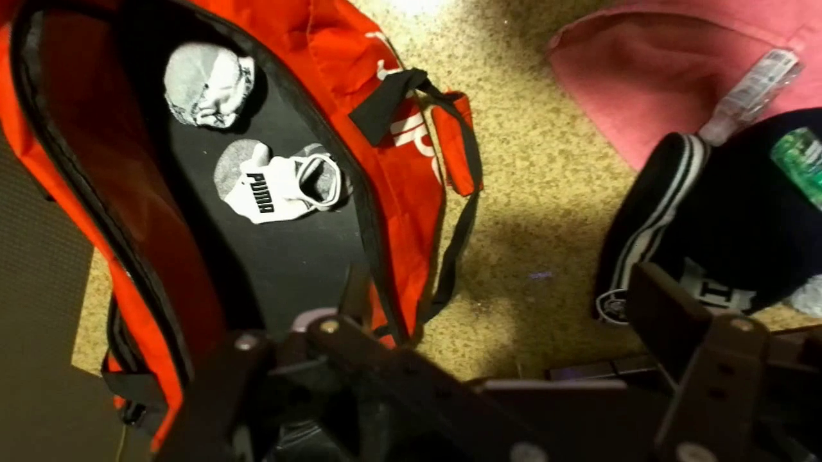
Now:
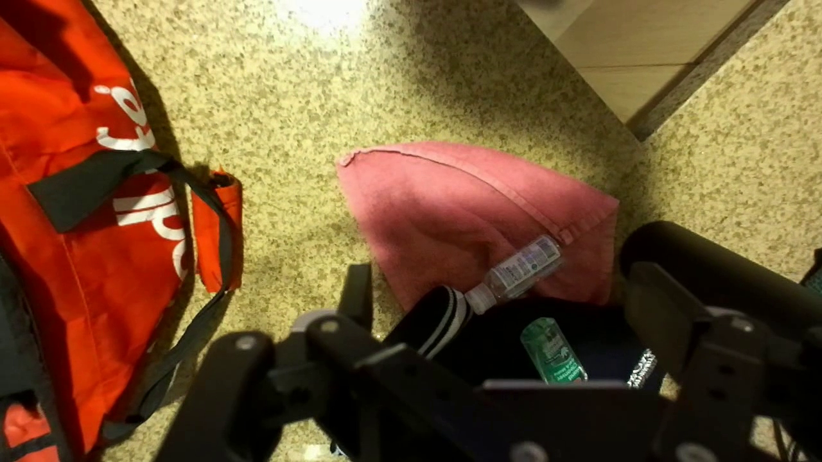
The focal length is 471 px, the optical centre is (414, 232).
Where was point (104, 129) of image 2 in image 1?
[381, 62]
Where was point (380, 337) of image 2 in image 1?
[617, 204]
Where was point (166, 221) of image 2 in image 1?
[422, 139]
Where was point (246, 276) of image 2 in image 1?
[486, 178]
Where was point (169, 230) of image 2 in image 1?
[425, 147]
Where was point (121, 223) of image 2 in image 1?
[397, 144]
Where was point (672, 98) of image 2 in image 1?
out of view
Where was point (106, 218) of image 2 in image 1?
[390, 139]
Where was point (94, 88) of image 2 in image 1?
[364, 35]
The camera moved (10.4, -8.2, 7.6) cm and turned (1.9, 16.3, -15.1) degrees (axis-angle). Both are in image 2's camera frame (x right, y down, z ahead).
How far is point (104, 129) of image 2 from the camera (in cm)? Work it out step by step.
Same point in image 1: (381, 62)
Lens distortion: small
Corrected for the turn = (381, 62) rotated by (-1.9, -16.3, 15.1) degrees = (289, 51)
Disparity in x = 289 - 104 = 185 px
Pixels from centre = 289 - 414 = -125 px
Depth = (focal length · move right - pixels from centre · move ahead) / disparity = (471 · 10.4 - (-125) · 7.6) / 185 = (4898.4 - (-950)) / 185 = 5848.4 / 185 = 31.6 cm
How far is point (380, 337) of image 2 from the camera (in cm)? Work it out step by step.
Same point in image 1: (617, 204)
Lens distortion: small
Corrected for the turn = (617, 204) rotated by (-1.9, -16.3, 15.1) degrees = (472, 254)
Disparity in x = 472 - 380 = 92 px
Pixels from centre = 472 - 414 = 58 px
Depth = (focal length · move right - pixels from centre · move ahead) / disparity = (471 · 10.4 - 58 · 7.6) / 92 = (4898.4 - 440.8) / 92 = 4457.6 / 92 = 48.5 cm
